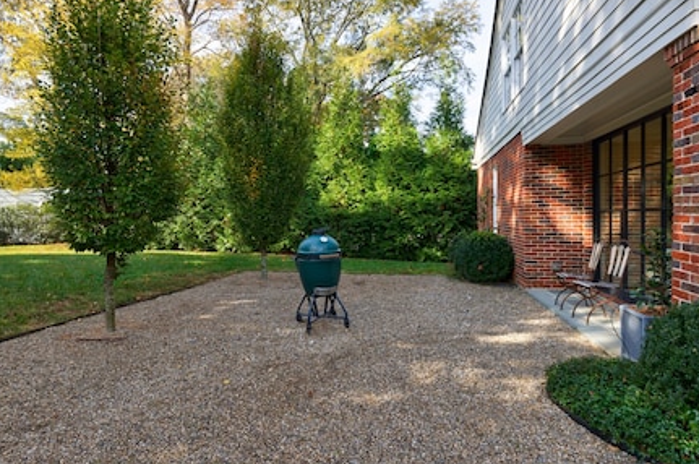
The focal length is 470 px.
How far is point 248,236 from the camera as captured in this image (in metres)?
9.23

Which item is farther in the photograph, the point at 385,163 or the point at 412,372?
the point at 385,163

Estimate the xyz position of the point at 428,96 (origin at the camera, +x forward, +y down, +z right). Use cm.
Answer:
(1908, -555, 321)

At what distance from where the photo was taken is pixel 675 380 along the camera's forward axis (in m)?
2.99

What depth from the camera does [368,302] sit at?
7353mm

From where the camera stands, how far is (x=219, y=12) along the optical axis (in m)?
17.8

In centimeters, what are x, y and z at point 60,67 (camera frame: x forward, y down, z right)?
(469, -170, -299)

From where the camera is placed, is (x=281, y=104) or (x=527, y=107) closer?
(x=527, y=107)

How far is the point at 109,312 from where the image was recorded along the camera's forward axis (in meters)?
5.54

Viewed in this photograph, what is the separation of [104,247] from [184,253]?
29.3 feet

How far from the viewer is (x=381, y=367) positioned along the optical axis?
4378 millimetres

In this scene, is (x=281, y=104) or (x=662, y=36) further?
(x=281, y=104)

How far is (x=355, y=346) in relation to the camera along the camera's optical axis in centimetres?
507

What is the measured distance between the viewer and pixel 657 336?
10.5 ft

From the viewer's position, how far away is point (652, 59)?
380 centimetres

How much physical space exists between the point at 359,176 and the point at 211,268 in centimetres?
475

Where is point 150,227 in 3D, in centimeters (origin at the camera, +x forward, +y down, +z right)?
(525, -5, -227)

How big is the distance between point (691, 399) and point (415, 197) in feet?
32.5

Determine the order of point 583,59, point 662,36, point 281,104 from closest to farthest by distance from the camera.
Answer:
point 662,36
point 583,59
point 281,104

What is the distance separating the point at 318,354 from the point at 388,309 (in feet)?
7.43

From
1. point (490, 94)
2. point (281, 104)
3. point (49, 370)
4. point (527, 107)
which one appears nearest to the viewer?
point (49, 370)

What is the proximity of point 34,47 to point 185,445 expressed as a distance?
648 inches

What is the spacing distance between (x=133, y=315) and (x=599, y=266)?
709cm
